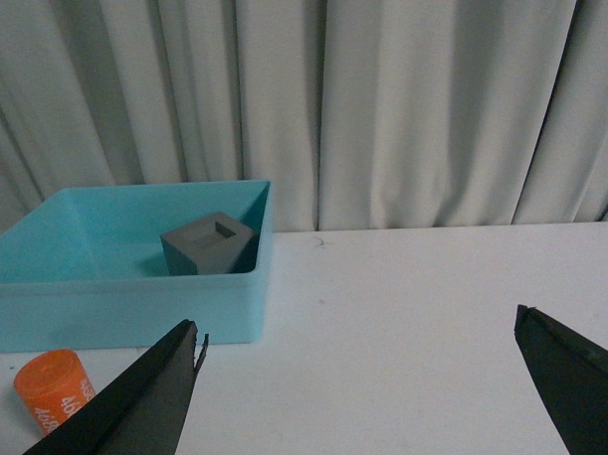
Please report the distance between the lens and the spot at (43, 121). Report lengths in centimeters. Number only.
54.1

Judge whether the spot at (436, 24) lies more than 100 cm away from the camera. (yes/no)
no

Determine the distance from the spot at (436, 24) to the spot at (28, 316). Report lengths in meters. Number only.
0.570

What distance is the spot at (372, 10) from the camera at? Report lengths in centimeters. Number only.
46.5

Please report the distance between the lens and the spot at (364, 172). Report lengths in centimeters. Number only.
58.4

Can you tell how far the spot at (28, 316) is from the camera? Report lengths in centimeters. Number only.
40.8

